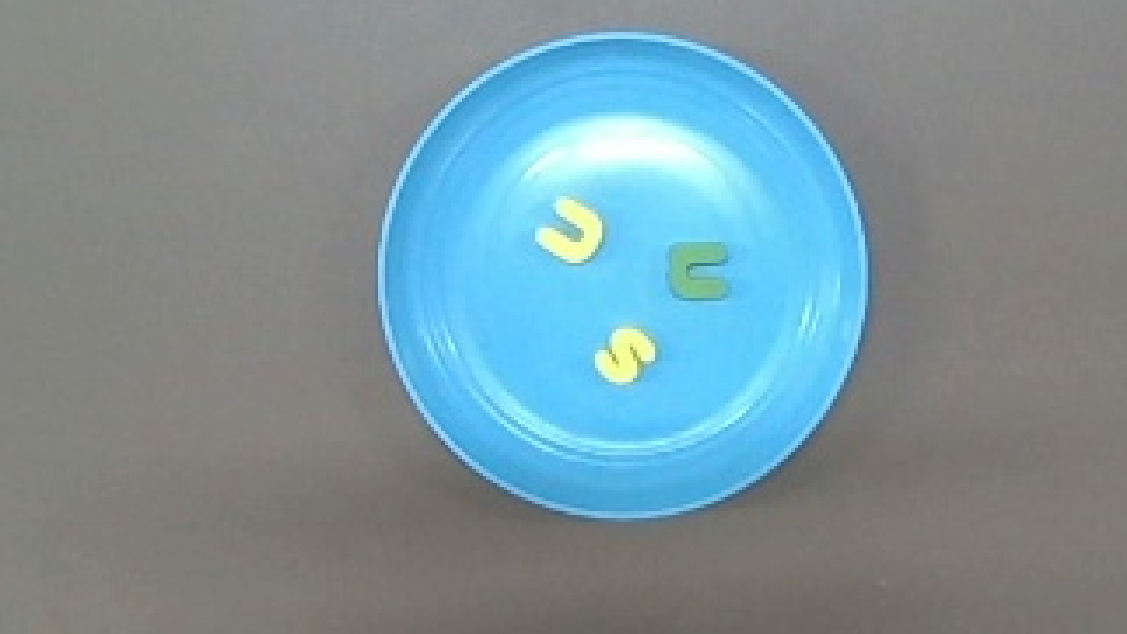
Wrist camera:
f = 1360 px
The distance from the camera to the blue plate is 566 millimetres.
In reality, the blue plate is 197 millimetres wide.
